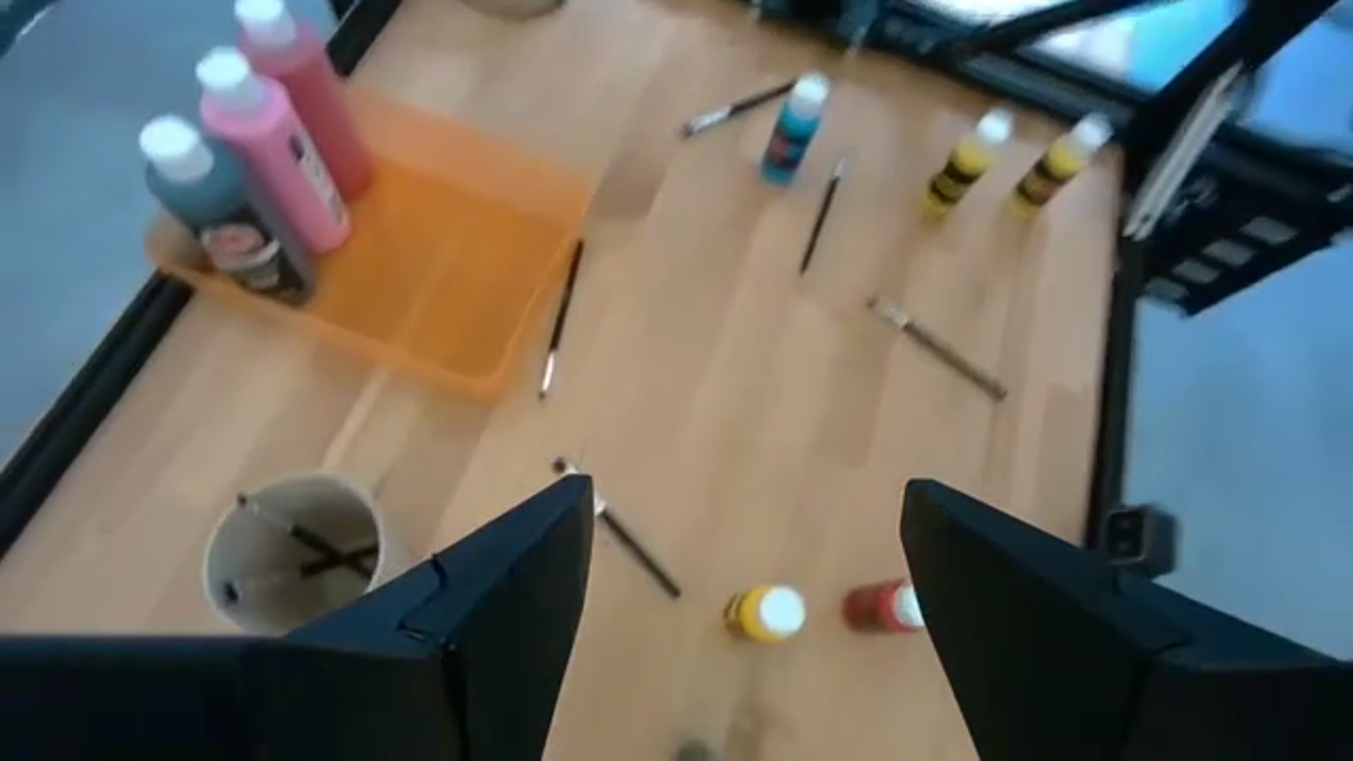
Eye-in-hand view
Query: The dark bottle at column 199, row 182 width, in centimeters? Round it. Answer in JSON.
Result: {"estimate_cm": 5}
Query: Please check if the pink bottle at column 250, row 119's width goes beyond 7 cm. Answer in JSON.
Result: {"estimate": false}
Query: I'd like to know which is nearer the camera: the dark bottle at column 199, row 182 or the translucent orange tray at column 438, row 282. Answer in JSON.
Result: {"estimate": "dark bottle"}
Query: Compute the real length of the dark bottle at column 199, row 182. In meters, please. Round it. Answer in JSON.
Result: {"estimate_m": 0.15}
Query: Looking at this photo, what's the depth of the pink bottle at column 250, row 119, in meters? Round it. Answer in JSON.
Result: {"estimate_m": 0.40}
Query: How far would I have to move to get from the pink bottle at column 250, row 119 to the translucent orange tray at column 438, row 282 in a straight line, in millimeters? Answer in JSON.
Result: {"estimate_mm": 168}
